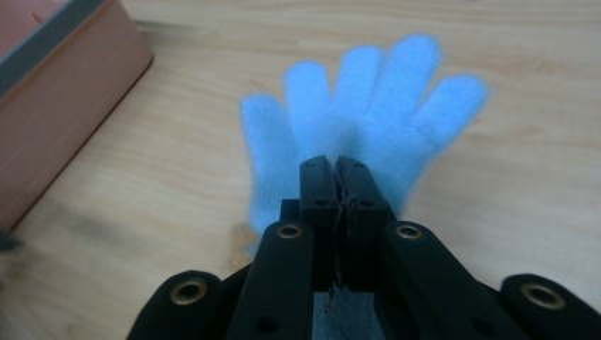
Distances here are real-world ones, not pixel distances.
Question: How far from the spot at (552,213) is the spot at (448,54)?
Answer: approx. 5.7 inches

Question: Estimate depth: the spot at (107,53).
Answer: approx. 10.9 inches

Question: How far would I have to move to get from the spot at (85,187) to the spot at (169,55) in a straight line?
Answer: approx. 6.3 inches

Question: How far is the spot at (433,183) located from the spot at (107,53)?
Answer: approx. 11.6 inches

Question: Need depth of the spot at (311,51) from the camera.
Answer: approx. 11.3 inches

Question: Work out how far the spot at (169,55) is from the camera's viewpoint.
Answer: approx. 13.0 inches

